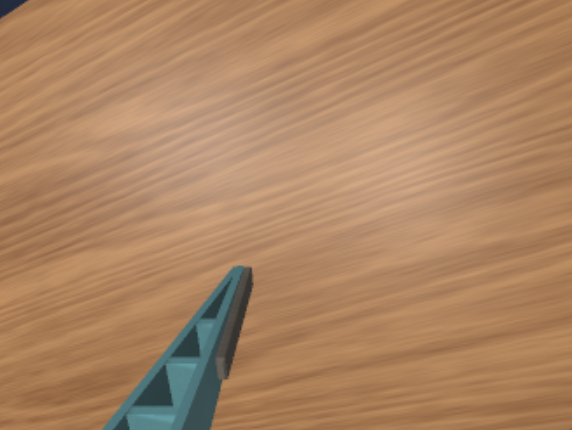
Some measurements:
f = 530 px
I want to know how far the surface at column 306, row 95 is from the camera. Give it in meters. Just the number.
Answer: 0.266
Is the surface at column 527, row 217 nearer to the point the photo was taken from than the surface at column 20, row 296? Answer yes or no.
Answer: Yes
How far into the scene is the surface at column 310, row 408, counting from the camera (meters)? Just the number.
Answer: 0.282
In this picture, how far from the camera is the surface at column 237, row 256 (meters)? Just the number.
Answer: 0.292
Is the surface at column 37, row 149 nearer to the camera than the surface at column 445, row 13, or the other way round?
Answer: surface at column 445, row 13
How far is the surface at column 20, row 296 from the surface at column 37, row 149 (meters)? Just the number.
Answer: 0.098
